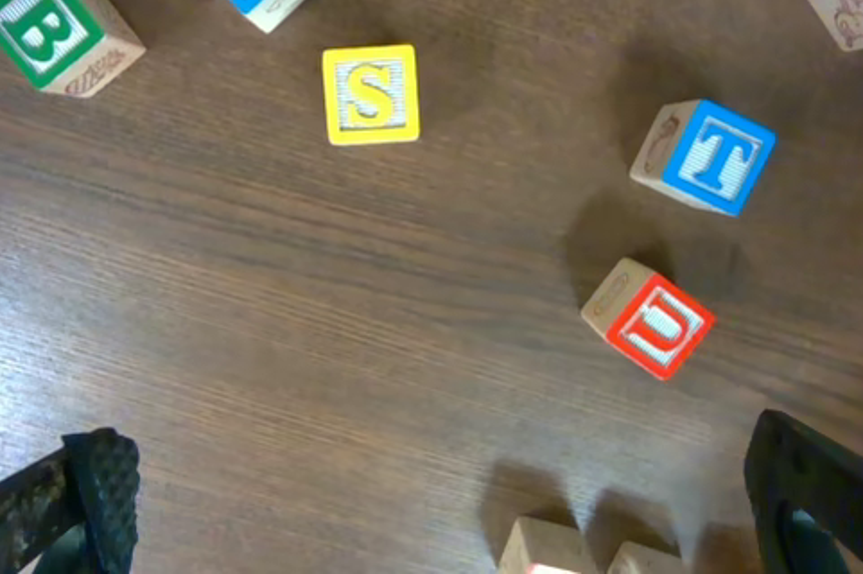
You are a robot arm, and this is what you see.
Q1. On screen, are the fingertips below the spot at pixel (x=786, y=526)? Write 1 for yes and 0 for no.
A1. 0

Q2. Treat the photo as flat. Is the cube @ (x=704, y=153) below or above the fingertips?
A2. above

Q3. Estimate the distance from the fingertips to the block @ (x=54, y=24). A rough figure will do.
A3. 183 mm

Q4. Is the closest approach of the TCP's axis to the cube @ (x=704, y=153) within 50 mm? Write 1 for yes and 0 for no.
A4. 0

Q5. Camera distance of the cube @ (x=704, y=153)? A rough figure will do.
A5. 195 mm

